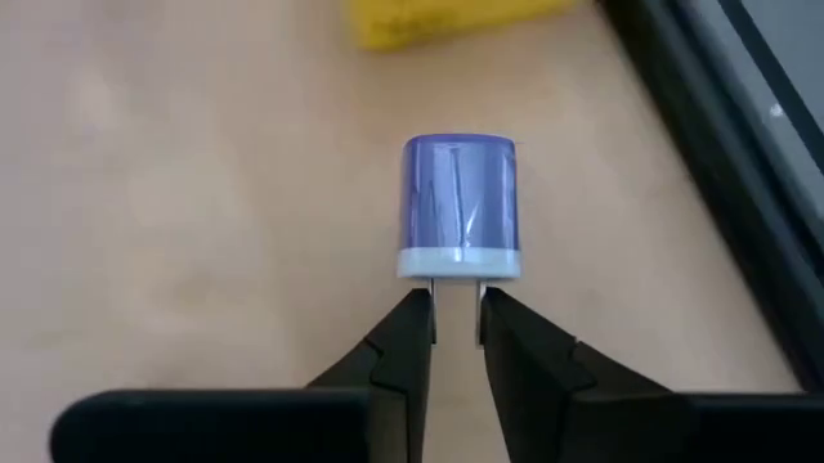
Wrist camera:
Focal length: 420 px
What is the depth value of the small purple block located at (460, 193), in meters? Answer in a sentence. From where the picture was taken, the small purple block located at (460, 193) is about 0.100m away.
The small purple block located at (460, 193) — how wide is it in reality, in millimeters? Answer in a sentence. A gripper closing on the small purple block located at (460, 193) needs an opening of about 29mm.
